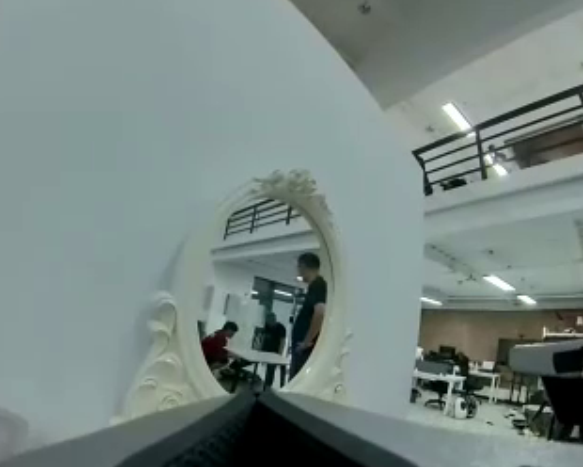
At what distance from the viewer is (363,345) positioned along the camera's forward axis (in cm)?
95.2

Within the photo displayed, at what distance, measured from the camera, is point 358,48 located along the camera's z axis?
468.4cm

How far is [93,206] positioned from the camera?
0.54m

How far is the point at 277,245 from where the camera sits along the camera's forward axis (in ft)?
2.65

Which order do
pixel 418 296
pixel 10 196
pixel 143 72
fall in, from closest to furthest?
pixel 10 196 < pixel 143 72 < pixel 418 296

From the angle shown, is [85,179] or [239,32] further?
[239,32]

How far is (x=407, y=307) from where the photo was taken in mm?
1183

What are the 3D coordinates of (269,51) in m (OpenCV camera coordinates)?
(-0.062, -0.656, 0.939)

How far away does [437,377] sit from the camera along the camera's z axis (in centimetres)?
534.2

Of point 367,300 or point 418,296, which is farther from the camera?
point 418,296

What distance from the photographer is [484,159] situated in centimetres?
319.0

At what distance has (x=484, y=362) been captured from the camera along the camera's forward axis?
20.001 ft

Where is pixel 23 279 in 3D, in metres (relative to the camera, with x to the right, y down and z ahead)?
(-0.553, 0.088, 0.429)

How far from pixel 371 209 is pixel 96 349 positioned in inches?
39.89

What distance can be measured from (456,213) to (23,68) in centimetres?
378.6

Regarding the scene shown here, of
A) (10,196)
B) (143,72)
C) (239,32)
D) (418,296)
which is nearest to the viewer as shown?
(10,196)

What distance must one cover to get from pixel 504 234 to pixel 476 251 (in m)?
1.08

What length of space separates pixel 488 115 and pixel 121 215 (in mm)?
6849

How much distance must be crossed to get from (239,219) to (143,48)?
56.9cm

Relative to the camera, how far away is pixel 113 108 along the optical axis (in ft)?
1.96

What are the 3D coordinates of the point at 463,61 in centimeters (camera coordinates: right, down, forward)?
(252.7, -248.3, 357.5)

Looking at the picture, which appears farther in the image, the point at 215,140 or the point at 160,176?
the point at 215,140

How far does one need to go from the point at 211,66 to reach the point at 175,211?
47.6 centimetres
